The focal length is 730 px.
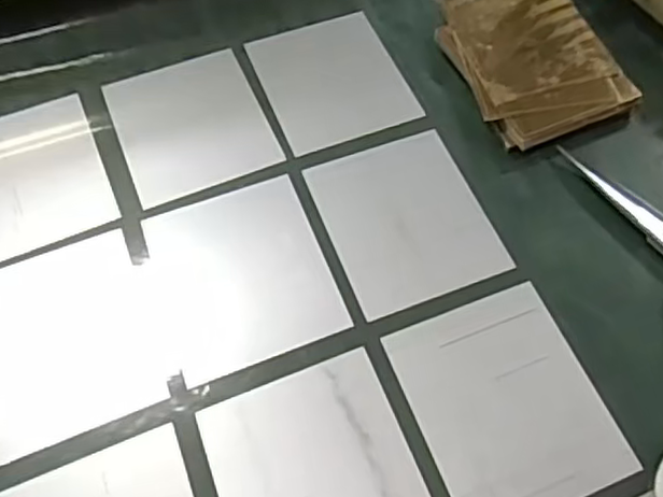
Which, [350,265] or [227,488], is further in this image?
[350,265]

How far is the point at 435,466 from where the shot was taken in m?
0.308

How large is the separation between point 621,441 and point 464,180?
15.4cm

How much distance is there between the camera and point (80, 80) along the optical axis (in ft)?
1.465

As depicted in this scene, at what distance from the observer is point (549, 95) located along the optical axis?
396 mm

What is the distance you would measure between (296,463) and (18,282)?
166mm

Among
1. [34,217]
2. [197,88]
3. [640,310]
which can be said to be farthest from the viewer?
[197,88]

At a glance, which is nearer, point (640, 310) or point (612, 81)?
point (640, 310)

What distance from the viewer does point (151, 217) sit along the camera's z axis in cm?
38.8

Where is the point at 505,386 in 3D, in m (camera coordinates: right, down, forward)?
(0.079, 0.063, 0.326)

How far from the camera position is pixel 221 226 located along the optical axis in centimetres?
38.3

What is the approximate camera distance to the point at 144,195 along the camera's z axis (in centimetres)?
39.6

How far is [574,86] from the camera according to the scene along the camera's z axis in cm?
39.9

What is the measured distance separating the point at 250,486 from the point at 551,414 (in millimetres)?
134

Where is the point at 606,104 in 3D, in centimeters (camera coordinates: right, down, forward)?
(15.4, -8.0, 39.1)

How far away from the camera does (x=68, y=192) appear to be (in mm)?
400

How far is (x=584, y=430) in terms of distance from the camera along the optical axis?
1.023 feet

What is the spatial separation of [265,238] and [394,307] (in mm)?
78

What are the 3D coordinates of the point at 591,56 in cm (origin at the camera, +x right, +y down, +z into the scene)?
(15.3, -11.3, 41.1)

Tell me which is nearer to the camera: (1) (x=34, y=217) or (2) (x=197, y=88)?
(1) (x=34, y=217)

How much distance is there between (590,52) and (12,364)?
1.137ft

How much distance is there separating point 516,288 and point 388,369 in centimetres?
7.5

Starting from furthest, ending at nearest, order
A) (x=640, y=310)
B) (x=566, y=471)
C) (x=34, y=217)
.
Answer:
(x=34, y=217)
(x=640, y=310)
(x=566, y=471)
